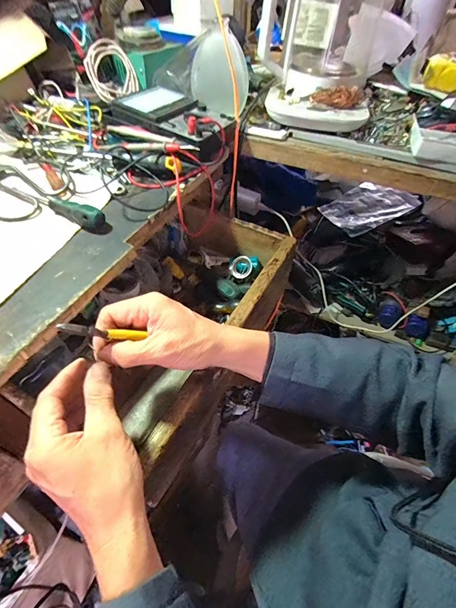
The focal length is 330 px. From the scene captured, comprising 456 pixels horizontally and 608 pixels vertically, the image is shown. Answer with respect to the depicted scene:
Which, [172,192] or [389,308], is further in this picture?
[389,308]

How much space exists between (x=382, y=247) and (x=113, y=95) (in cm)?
66.7

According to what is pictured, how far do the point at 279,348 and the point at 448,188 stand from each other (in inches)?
14.27

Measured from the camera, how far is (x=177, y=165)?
17.76 inches

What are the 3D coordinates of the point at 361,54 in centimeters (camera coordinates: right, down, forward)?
(22.3, -41.7, 55.1)

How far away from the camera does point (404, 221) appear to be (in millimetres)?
833

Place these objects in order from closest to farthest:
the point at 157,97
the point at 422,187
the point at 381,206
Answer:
the point at 422,187, the point at 157,97, the point at 381,206

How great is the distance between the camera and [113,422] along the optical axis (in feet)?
0.870

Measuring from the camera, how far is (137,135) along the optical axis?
0.462 meters

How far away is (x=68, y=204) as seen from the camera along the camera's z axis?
1.291ft

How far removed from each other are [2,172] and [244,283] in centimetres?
37.7

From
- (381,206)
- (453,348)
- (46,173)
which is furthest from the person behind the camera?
(381,206)

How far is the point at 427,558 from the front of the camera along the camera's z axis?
19.9 cm

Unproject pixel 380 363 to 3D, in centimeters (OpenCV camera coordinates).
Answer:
(16.5, 6.4, 35.7)

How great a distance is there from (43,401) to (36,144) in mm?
402

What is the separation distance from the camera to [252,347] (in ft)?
1.104

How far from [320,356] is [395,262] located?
22.20 inches

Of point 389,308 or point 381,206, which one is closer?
point 389,308

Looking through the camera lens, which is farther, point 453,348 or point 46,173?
point 453,348

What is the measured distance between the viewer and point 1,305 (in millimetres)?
321

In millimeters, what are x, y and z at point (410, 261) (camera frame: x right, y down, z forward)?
(442, -104, 800)

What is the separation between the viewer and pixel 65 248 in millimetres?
375

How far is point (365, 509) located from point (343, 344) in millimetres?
195
